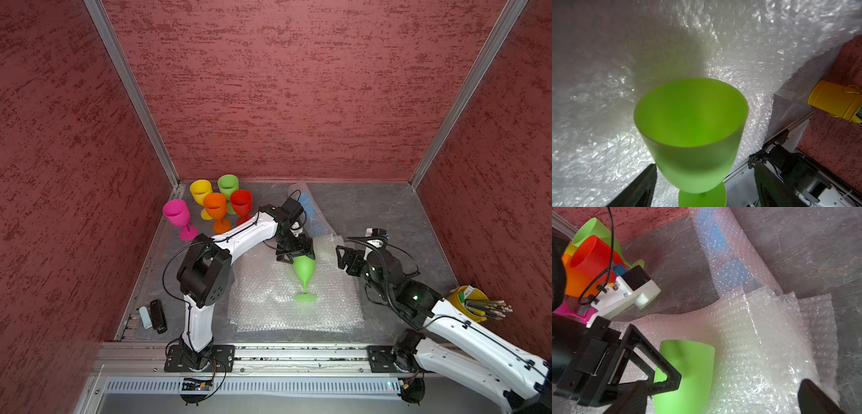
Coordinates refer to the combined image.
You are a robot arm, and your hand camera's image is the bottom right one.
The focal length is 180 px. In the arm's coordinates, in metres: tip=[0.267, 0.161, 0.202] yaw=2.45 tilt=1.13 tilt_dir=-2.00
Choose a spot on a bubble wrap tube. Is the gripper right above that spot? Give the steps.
Bubble wrap tube: at (749, 262)
Spot straight below the gripper: (788, 409)
Offset right in the picture ≈ -0.012 m
Offset up in the picture ≈ 0.181 m
Picture right, in the arm's axes = (cos(yaw), sin(yaw)) = (cos(2.45), sin(2.45)) = (-0.770, 0.638)
Picture up, in the arm's axes = (-sin(yaw), cos(yaw)) = (-0.638, -0.770)
Move = offset right * picture right + offset up * picture up = -0.012 * (-0.770, 0.638) + 0.181 * (-0.638, -0.770) = (-0.106, -0.147) m
New position = tip + move = (0.267, 0.161) + (-0.106, -0.147) = (0.161, 0.014) m
Distance to move = sqrt((-0.106)^2 + (-0.147)^2) = 0.181 m
Lined up (within 0.02 m)? 0.181 >= 0.02, so no
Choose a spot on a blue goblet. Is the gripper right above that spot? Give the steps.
Blue goblet: at (712, 236)
Spot straight below the gripper: (788, 409)
Offset right in the picture ≈ -0.074 m
Offset up in the picture ≈ 0.257 m
Picture right, in the arm's axes = (cos(yaw), sin(yaw)) = (cos(2.45), sin(2.45)) = (-0.770, 0.638)
Picture up, in the arm's axes = (-sin(yaw), cos(yaw)) = (-0.638, -0.770)
Move = offset right * picture right + offset up * picture up = -0.074 * (-0.770, 0.638) + 0.257 * (-0.638, -0.770) = (-0.107, -0.245) m
New position = tip + move = (0.267, 0.161) + (-0.107, -0.245) = (0.160, -0.084) m
Distance to move = sqrt((-0.107)^2 + (-0.245)^2) = 0.267 m
Lined up (within 0.02 m)? 0.267 >= 0.02, so no
